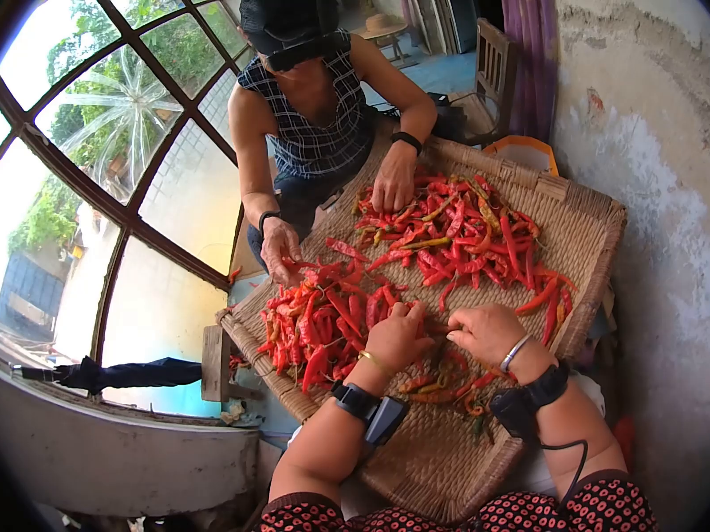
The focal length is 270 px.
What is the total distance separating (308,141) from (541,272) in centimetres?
59.9

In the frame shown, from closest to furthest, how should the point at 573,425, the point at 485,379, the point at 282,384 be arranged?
the point at 573,425 < the point at 485,379 < the point at 282,384

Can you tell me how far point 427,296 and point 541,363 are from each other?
0.258 m

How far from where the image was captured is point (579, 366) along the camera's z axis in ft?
1.618

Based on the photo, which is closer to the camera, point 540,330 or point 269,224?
point 540,330

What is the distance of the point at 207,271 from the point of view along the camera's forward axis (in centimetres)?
110.3

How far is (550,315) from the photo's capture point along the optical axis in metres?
0.377

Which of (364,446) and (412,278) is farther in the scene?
(412,278)

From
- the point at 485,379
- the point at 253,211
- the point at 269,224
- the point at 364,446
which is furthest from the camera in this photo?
the point at 253,211

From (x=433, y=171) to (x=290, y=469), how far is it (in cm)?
59.9

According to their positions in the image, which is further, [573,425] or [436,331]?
[436,331]

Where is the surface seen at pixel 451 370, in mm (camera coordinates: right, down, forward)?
(153, 170, 400)

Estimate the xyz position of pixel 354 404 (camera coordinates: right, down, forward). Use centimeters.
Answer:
(-0.3, 17.9, 32.1)

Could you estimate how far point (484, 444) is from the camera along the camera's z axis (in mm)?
329

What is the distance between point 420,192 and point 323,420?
0.445 metres

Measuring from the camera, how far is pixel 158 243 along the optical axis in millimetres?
876

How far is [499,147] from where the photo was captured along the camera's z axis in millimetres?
662

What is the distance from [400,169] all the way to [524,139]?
476 millimetres

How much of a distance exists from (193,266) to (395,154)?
0.972 metres

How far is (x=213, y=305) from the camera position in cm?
109.3

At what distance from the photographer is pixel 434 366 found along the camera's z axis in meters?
0.421

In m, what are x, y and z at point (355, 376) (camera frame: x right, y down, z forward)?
(0.000, 0.148, 0.346)

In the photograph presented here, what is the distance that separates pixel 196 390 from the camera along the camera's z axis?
0.826 meters
